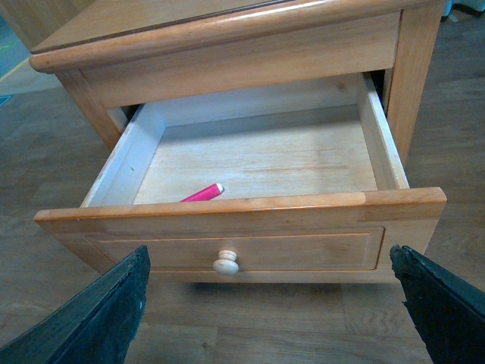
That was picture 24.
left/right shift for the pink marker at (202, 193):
Left 6.3 cm.
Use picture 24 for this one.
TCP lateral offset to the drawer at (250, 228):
Left 0.2 cm.
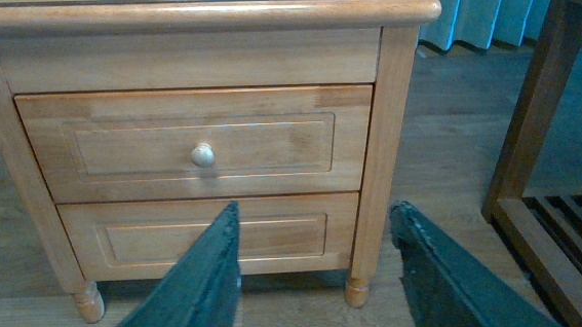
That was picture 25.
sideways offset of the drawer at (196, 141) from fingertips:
Left 10.0 cm.
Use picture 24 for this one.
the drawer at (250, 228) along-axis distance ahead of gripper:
13.7 cm.
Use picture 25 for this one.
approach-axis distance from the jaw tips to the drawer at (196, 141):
30.6 cm.
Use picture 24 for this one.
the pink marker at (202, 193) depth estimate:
40.5 cm.
